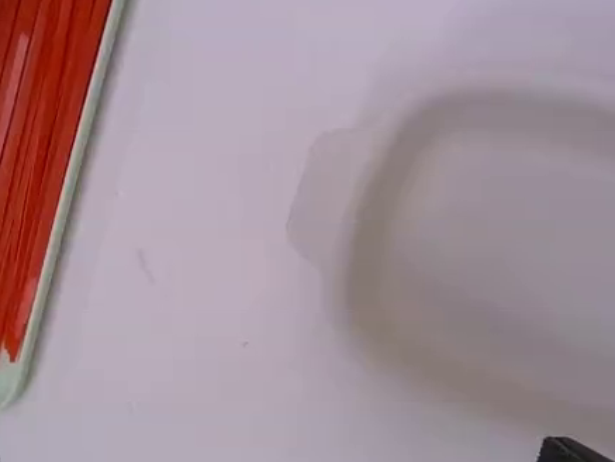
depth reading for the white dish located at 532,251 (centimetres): 26.8
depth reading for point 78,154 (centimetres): 30.9
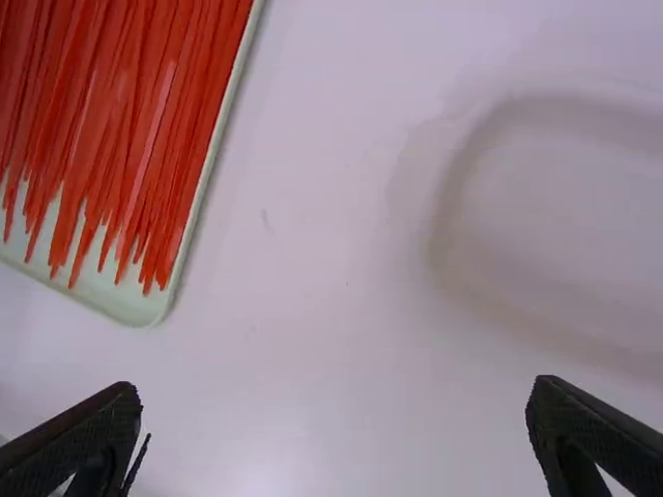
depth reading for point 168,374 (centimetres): 32.8
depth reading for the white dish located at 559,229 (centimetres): 24.8
